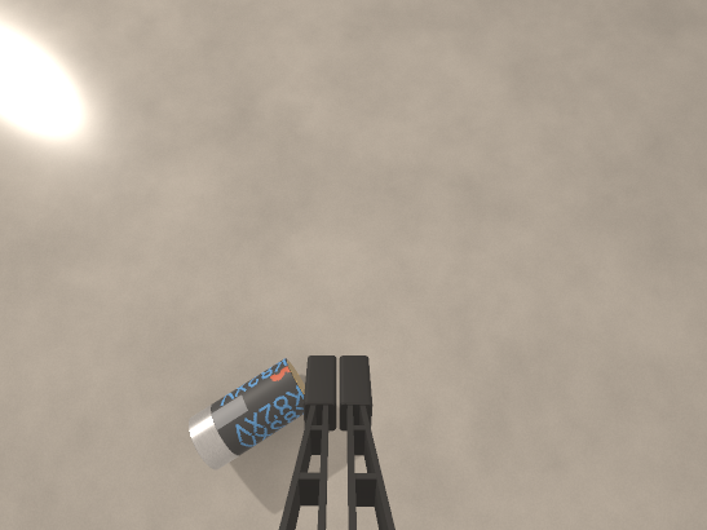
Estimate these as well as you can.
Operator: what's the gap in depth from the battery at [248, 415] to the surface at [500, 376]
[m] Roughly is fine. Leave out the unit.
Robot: 0.03
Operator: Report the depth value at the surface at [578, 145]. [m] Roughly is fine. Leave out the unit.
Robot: 0.24
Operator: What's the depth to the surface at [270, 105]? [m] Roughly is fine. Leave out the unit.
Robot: 0.25
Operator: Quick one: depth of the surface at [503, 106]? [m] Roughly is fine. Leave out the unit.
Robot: 0.25
